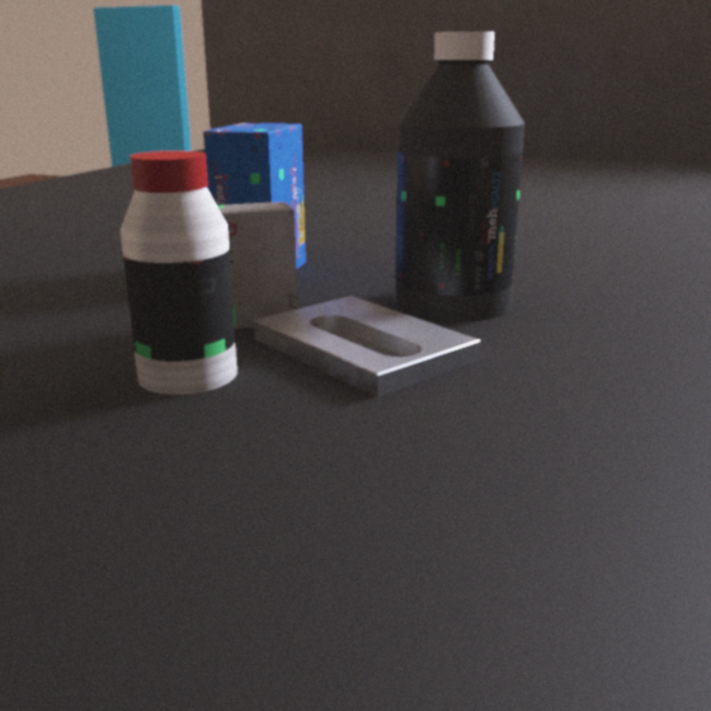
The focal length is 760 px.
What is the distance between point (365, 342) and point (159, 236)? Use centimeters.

12.0

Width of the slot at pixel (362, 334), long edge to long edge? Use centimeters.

2.2

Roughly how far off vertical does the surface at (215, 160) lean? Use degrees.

0

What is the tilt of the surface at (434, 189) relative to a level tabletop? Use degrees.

90

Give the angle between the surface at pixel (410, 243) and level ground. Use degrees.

90

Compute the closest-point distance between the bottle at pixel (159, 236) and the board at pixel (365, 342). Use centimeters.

2.7

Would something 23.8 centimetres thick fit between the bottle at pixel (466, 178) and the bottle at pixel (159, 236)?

No.

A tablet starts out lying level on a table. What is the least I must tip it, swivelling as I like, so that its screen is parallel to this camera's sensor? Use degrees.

69

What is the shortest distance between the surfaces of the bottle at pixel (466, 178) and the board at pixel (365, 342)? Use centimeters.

2.3

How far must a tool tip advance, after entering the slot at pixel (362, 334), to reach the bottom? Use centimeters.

0.9

